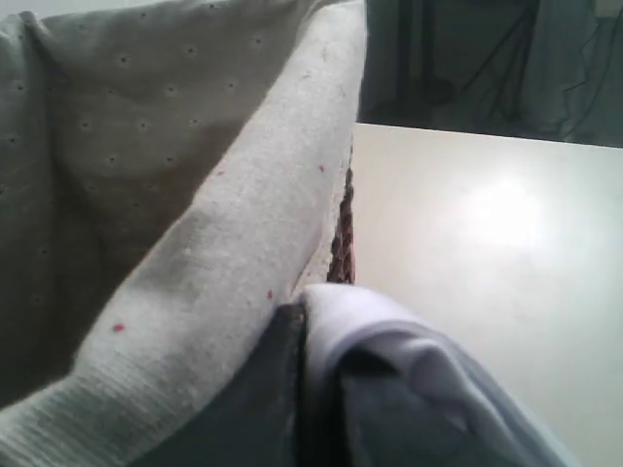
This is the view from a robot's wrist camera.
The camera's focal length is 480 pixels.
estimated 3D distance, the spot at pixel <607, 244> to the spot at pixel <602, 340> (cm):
16.2
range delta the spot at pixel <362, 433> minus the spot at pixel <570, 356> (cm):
-42.9
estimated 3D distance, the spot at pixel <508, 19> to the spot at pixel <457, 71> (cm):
34.2
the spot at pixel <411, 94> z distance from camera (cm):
263.6
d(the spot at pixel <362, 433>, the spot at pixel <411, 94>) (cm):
271.3
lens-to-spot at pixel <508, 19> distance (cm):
228.6
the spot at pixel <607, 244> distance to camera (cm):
61.7
